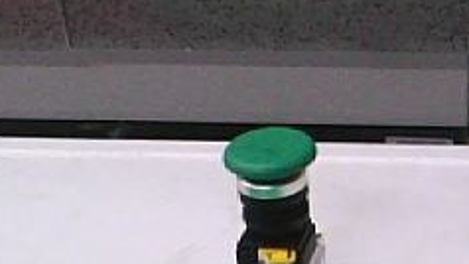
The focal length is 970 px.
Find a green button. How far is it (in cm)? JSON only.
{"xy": [270, 154], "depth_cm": 38.9}
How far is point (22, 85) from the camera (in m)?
0.580
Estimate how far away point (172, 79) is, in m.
0.564
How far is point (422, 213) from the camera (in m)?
0.489
